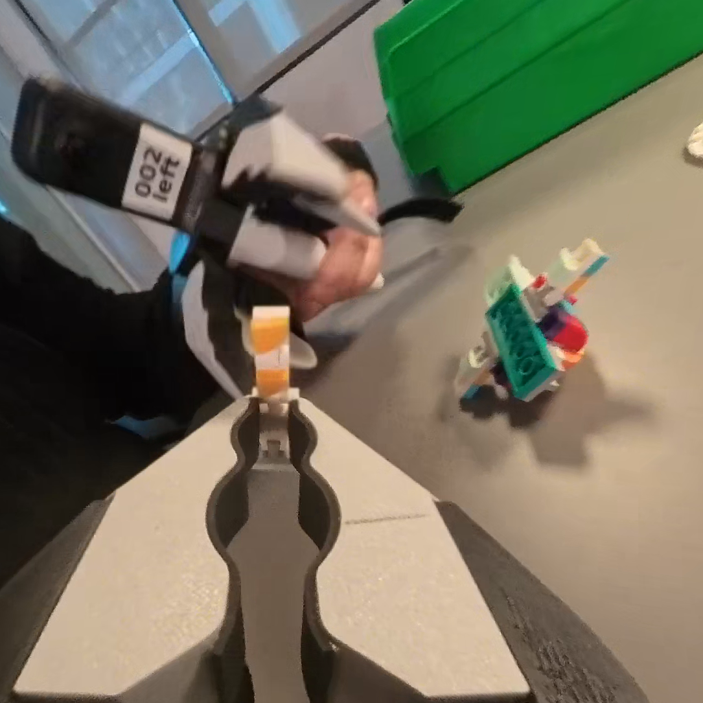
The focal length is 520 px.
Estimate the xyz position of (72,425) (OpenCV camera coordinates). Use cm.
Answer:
(-18.3, 4.9, 31.6)

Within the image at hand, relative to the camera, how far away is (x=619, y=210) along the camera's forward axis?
29.2 cm

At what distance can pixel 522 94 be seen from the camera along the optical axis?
0.390 metres

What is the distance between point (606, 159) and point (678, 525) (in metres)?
0.250

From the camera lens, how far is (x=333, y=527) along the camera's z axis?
8.7cm

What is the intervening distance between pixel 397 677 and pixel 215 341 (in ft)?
0.520

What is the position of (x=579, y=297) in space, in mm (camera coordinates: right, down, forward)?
(96, -19, 251)

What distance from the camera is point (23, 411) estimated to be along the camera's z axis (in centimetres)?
29.0

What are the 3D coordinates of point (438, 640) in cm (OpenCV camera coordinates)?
(1.2, 3.9, 6.7)

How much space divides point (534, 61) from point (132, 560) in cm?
39.3

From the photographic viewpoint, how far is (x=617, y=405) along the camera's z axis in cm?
19.2

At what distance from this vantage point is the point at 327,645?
2.53 inches

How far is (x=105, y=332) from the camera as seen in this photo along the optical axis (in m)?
0.406

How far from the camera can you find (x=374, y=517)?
90 millimetres

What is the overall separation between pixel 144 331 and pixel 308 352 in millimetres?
221

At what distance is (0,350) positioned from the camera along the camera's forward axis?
303 millimetres
